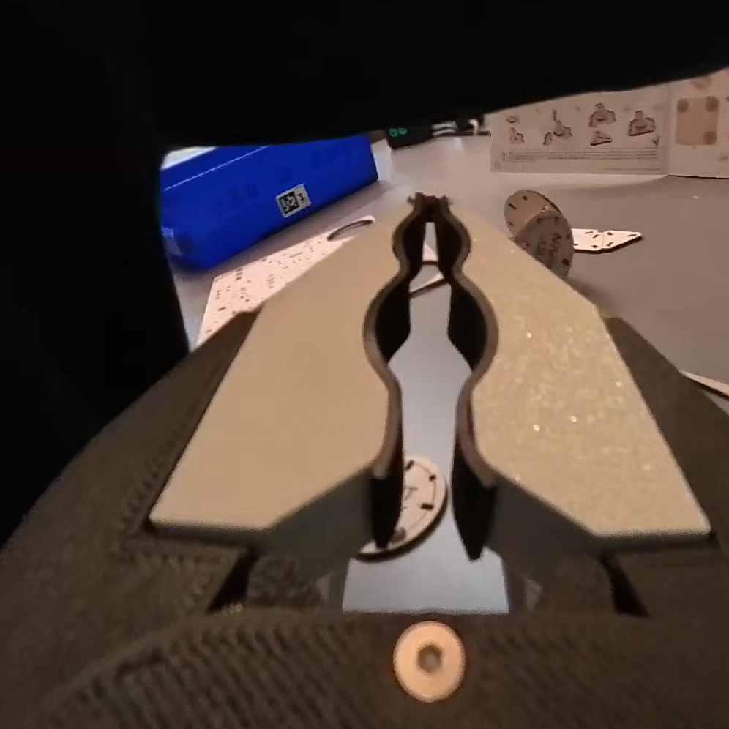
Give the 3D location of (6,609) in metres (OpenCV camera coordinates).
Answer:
(-0.033, 0.022, 0.067)

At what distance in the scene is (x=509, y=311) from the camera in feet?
0.307

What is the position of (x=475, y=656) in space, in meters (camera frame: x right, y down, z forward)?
(0.010, 0.024, 0.055)

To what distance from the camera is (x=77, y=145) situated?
137mm

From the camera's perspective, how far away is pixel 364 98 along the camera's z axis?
0.163m

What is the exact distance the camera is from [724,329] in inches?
11.00

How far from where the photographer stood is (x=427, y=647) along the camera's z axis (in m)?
0.057

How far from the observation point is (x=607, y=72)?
16.5cm

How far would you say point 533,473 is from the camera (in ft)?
0.235

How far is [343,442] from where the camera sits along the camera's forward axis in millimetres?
77

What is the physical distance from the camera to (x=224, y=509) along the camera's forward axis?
0.238ft
